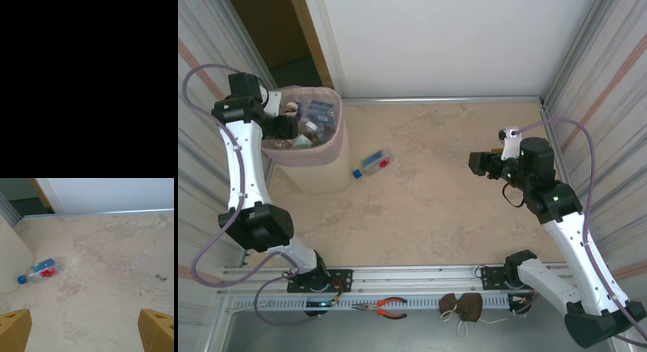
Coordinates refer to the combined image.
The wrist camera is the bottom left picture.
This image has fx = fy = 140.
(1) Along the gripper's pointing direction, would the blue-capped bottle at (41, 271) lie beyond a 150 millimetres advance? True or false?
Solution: True
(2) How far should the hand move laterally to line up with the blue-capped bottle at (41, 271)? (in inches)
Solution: 6.0 inches to the left
